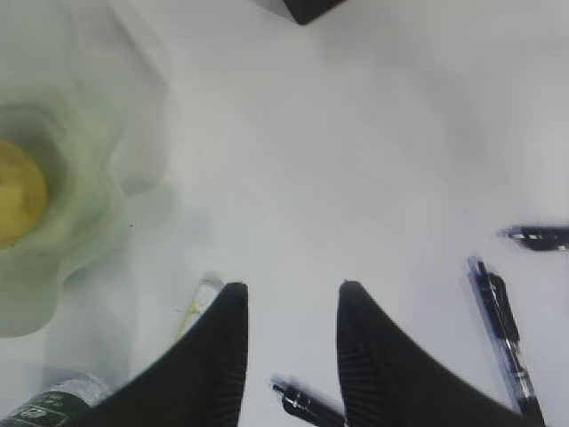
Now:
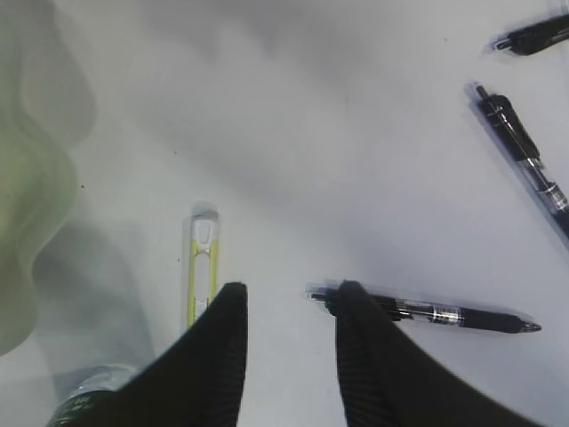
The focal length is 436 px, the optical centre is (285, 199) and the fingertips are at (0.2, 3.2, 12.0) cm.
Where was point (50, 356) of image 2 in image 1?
[50, 351]
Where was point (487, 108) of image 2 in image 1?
[483, 283]
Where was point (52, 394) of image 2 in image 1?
[39, 380]
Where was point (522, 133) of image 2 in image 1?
[507, 316]
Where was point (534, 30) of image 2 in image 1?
[546, 233]
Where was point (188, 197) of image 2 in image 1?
[208, 263]
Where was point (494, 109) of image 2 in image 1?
[490, 286]
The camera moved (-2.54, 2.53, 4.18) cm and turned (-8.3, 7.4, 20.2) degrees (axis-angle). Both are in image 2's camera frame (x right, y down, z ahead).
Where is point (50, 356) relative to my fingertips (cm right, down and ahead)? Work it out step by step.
In image 1: (50, 351)
Lens distortion: small, but there's too little parallax to triangulate reliably
Depth ≈ 26.1 cm
Right of the camera ≈ -13.9 cm
Down from the camera ≈ 9.3 cm
From the fingertips = (right, down, depth) - fingertips = (-13.9, 9.3, 26.1) - (0.2, 3.2, 12.0) = (-14.1, 6.1, 14.1) cm
Between the fingers? no
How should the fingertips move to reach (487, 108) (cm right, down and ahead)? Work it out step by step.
In image 1: (483, 283)
Lens distortion: small
With the camera's turn undone = (483, 283) rotated by (8.3, -7.4, -20.2) degrees = (423, 158)
Disparity in x = 423 - 487 = -64 px
Pixels from centre = 423 - 285 = 138 px
Depth = (focal length * move right - pixels from centre * move ahead) / disparity = (436 * (-2.54) - 138 * 4.18) / (-64) = (-1107.44 - 576.84) / (-64) = -1684.28 / (-64) = 26.3 cm
Right of the camera ≈ 12.1 cm
Down from the camera ≈ -5.4 cm
From the fingertips = (right, down, depth) - fingertips = (12.1, -5.4, 26.3) - (0.2, 3.2, 12.0) = (11.9, -8.6, 14.3) cm
Between the fingers? no
